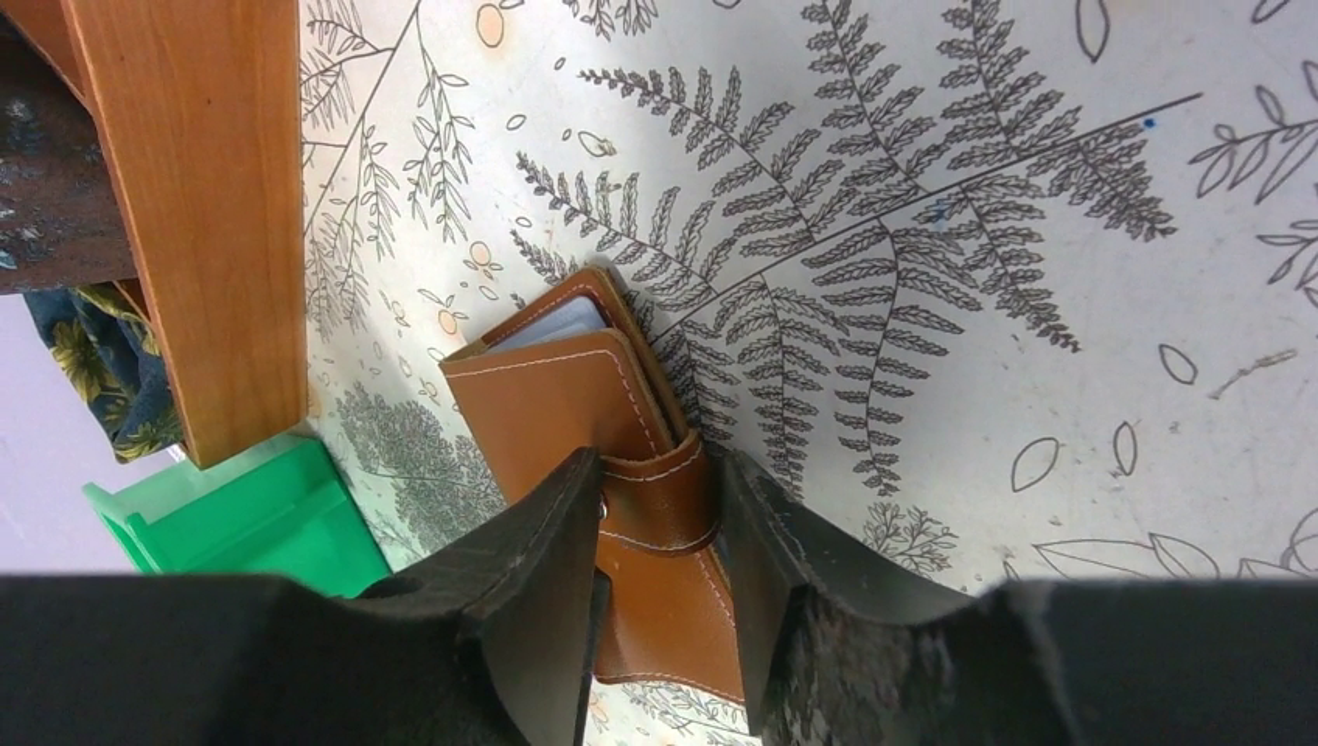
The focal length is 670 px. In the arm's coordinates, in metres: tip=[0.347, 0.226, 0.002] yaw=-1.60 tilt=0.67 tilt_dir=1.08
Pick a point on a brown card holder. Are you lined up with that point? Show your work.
Brown card holder: at (574, 392)
Where the gripper would land if lowered vertically: (661, 463)
Error right in the image ≈ -0.021 m
Error up in the image ≈ 0.012 m
Image right, in the arm's axes = (cos(yaw), sin(yaw)) = (cos(-1.60), sin(-1.60)) = (-0.029, -1.000)
Image up, in the arm's axes = (-sin(yaw), cos(yaw)) = (1.000, -0.029)
Move = error right × image right + error up × image up = -0.021 × (-0.029, -1.000) + 0.012 × (1.000, -0.029) = (0.013, 0.021) m
New position = tip + move = (0.347, 0.226) + (0.013, 0.021) = (0.360, 0.247) m
Distance to move = √(0.013² + 0.021²) = 0.025 m
Lined up (within 0.02 m)? 0.025 ≥ 0.02, so no
